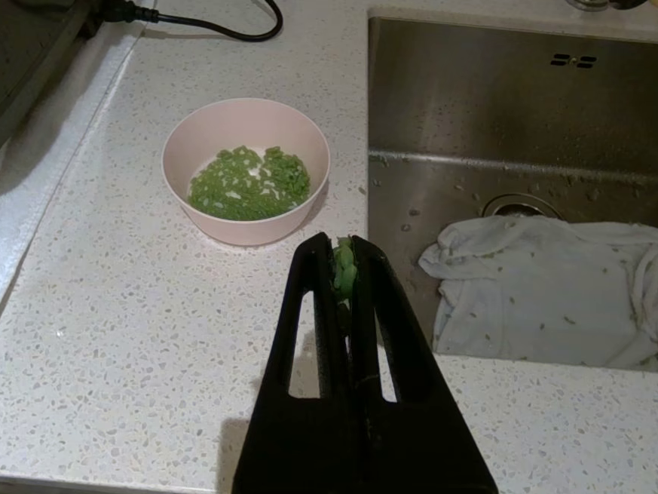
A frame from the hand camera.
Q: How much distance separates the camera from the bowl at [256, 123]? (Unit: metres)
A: Around 0.378 metres.
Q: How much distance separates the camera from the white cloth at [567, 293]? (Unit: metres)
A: Around 0.553 metres.
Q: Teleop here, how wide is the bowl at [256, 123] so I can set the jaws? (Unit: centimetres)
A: 11.5 centimetres
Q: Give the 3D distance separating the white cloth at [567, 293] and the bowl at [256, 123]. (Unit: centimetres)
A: Estimated: 40.6 centimetres.
